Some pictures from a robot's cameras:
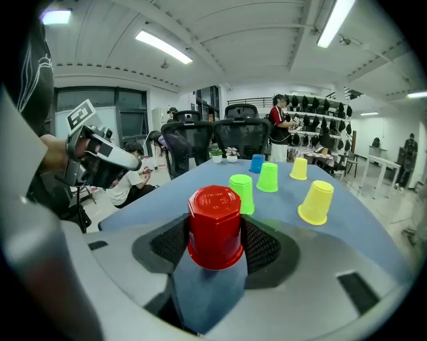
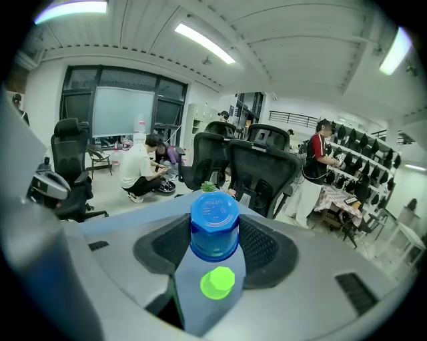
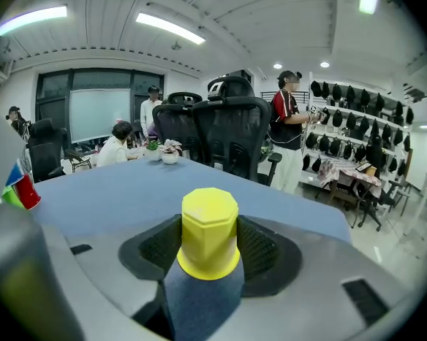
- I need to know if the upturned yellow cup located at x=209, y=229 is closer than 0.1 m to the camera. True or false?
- True
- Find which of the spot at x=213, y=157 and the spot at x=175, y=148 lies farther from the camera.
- The spot at x=213, y=157 is farther.
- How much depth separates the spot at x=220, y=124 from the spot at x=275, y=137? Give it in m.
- Approximately 0.469 m.
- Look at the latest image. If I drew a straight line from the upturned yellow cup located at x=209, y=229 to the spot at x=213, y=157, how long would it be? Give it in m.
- 0.647 m or so.
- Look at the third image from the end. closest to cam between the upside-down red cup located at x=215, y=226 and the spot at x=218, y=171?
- The upside-down red cup located at x=215, y=226, it seems.
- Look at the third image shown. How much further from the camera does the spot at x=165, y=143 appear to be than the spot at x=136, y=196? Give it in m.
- That's about 0.191 m.
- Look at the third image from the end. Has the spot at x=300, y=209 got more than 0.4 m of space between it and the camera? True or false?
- False
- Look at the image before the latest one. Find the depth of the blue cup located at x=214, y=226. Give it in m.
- 0.085 m or so.
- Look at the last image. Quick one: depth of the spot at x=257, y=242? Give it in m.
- It's 0.069 m away.
